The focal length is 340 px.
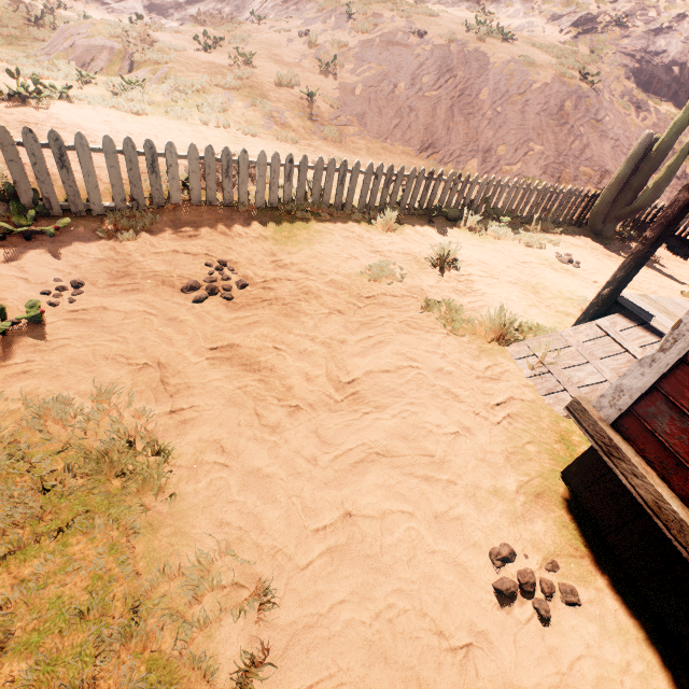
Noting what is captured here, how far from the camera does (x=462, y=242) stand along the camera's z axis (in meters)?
6.70

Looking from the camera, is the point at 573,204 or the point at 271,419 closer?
the point at 271,419

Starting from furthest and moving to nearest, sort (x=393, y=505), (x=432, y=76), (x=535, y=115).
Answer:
(x=432, y=76)
(x=535, y=115)
(x=393, y=505)

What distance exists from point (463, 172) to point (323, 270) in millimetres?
8976

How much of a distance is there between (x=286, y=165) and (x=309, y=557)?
18.0 feet

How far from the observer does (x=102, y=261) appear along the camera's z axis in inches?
163

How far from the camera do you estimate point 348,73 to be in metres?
13.0

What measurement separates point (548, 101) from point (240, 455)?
15965mm

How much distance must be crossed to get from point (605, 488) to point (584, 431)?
0.46 m

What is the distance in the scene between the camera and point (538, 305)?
5.27m

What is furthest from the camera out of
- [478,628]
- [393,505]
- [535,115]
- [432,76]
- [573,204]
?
[432,76]

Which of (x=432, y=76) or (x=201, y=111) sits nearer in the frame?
(x=201, y=111)

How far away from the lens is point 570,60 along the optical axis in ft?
49.4

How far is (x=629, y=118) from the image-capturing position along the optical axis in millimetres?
14211

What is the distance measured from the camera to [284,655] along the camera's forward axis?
183cm

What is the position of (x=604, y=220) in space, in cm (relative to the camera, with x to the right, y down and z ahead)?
(706, -338, 936)

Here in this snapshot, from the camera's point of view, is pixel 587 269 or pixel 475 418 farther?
pixel 587 269

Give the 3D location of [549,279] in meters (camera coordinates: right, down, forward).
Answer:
(3.69, -1.17, 6.20)

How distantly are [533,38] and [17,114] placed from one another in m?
22.2

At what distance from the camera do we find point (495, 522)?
244cm

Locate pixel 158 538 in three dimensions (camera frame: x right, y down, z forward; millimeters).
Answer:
(-1123, 1175, 2084)

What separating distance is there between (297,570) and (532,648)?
57.2 inches

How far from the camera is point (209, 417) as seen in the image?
9.24ft
